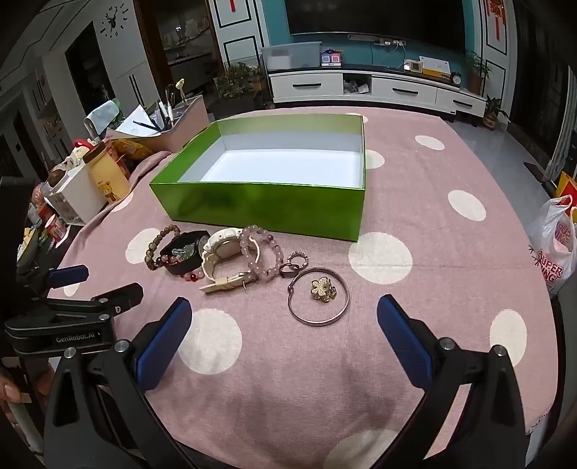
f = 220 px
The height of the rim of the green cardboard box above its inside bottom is 7.1 cm.
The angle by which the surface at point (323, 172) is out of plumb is 89°.
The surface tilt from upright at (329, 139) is 1°.
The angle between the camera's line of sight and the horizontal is 49°.
